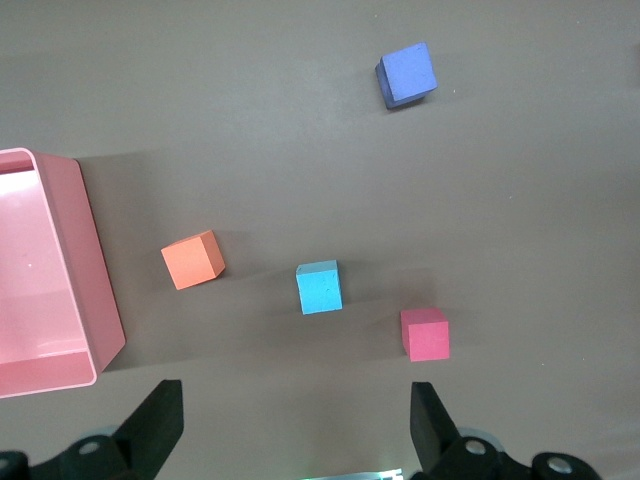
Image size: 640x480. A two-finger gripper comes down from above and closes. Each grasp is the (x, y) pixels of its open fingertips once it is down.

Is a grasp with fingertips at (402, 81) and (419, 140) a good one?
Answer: No

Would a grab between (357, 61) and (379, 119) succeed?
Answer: No

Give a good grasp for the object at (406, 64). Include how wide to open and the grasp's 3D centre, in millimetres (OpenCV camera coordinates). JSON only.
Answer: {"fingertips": [[393, 49], [415, 105]], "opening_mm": 77, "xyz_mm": [110, -225, 521]}

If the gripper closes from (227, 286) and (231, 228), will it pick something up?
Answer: No

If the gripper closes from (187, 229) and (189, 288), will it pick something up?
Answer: Yes

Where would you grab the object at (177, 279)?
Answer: [[182, 232], [208, 284]]

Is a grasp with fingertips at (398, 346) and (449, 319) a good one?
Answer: Yes

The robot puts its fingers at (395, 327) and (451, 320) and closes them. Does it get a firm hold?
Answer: Yes

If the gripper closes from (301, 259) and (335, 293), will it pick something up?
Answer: No

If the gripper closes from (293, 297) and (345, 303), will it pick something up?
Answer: Yes

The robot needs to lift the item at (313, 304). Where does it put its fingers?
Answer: [[293, 289], [345, 281]]

